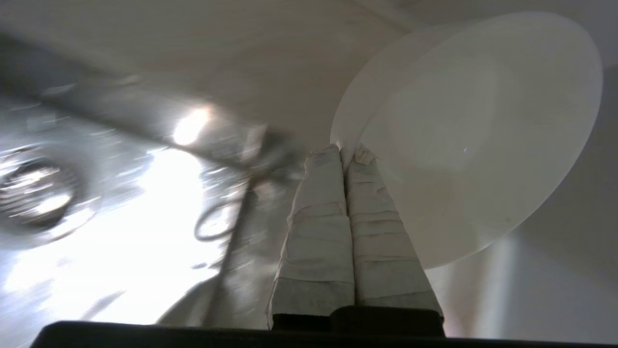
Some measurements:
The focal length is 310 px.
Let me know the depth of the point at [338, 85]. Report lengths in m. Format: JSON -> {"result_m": 0.303}
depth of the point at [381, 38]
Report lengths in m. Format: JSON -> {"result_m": 0.281}
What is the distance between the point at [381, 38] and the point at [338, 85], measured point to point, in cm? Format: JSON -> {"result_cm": 5.7}
